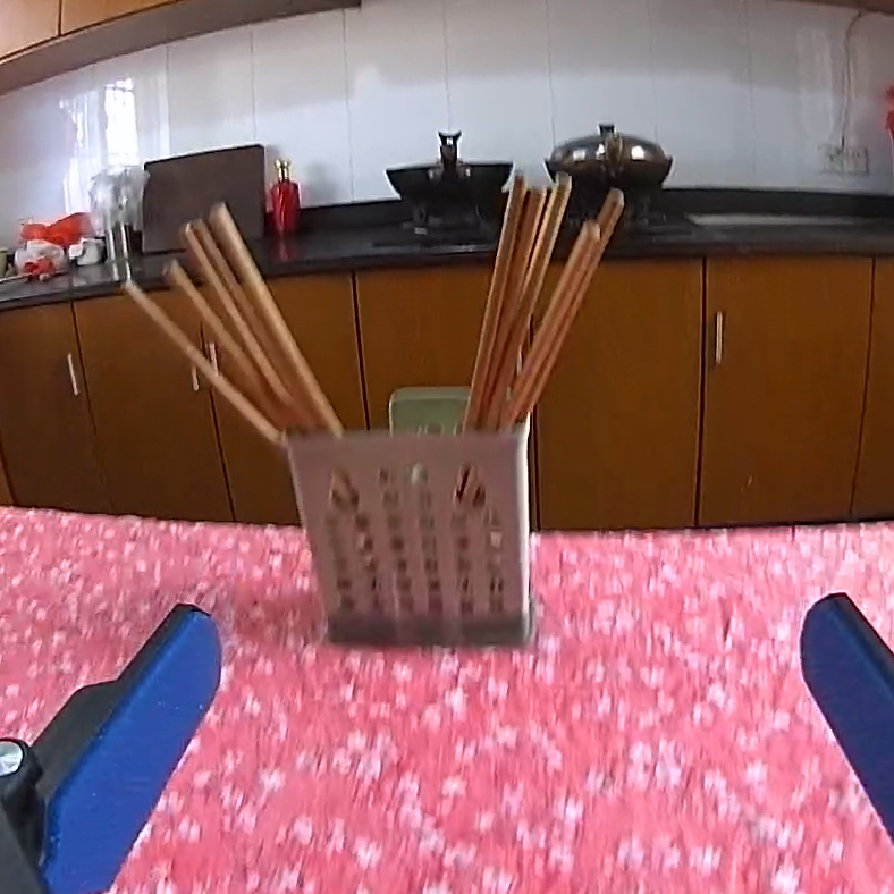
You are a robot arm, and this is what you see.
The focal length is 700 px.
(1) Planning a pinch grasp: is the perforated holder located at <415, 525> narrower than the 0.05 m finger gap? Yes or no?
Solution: No.
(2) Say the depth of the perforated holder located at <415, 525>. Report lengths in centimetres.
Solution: Around 38.7 cm.
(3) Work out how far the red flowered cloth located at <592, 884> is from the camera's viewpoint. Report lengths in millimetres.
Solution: Around 245 mm.
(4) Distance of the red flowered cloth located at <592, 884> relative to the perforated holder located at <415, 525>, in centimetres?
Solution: Around 21.5 cm.
